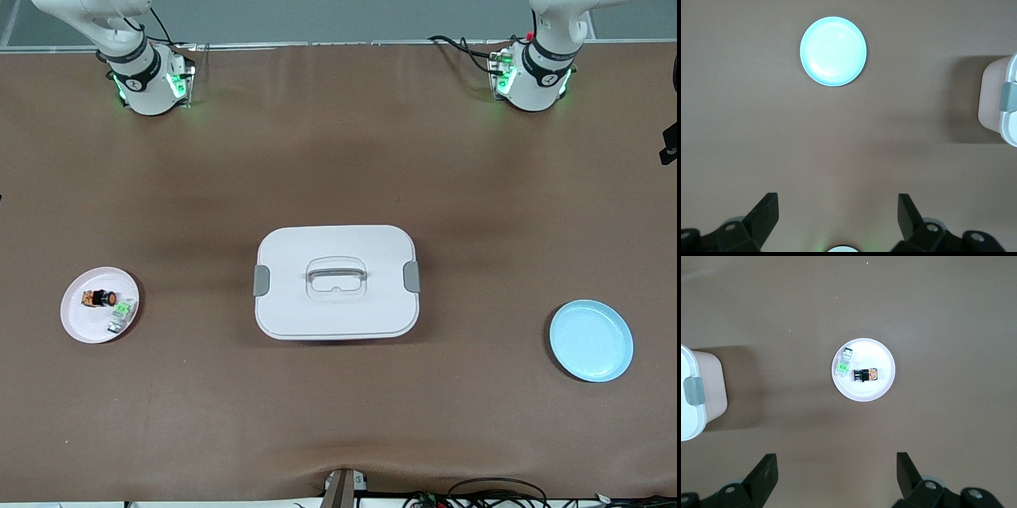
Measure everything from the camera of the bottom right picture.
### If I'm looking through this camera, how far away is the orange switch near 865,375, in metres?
0.587 metres

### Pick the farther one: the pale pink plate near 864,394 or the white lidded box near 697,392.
the pale pink plate

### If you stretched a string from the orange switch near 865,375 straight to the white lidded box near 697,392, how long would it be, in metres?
0.421 metres

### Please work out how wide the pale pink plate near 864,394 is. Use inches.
7.3 inches

